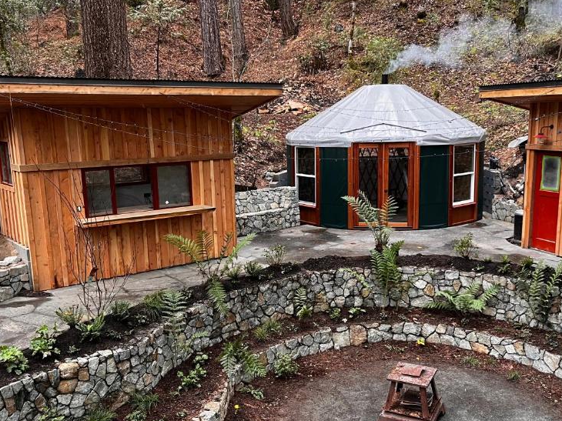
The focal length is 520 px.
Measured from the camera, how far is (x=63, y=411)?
17.4ft

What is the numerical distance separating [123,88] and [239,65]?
10.3m

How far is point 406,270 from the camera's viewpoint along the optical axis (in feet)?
27.7

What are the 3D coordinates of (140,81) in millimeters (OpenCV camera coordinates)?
(-1842, -1684, 6934)

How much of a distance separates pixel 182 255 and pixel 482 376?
5014 millimetres

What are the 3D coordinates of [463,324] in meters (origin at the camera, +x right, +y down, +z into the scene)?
(2.84, 1.78, 7.94)

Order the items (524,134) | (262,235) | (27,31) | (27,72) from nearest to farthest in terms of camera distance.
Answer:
(262,235)
(524,134)
(27,72)
(27,31)

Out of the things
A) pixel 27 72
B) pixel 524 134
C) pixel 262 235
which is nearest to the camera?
pixel 262 235

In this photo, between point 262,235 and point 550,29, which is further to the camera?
point 550,29

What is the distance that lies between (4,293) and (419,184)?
7.91 meters

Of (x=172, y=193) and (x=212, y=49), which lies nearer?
(x=172, y=193)

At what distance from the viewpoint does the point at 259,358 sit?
7169 millimetres

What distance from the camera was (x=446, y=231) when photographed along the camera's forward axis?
1090 cm

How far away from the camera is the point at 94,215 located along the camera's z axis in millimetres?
7705

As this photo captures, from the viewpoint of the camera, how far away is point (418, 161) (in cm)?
1088

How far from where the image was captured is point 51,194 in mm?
7354

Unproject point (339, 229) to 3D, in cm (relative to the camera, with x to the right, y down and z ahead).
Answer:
(131, 43, 1144)

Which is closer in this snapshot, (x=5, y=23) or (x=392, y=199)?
(x=392, y=199)

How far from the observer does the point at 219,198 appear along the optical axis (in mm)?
8811

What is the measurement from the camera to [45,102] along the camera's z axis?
6.95m

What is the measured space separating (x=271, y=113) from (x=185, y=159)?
28.0 ft

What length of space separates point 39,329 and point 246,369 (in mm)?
2617

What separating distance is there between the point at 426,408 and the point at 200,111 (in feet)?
18.1
